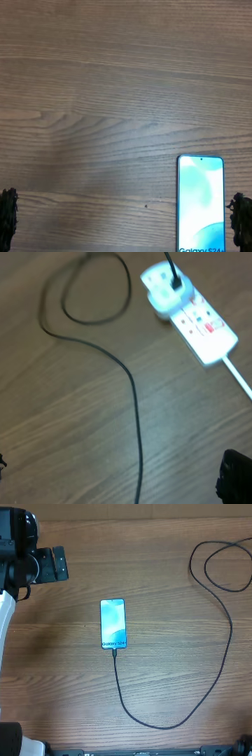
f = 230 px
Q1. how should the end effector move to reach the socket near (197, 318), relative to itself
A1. right by 0.136 m, up by 0.005 m, forward by 0.300 m

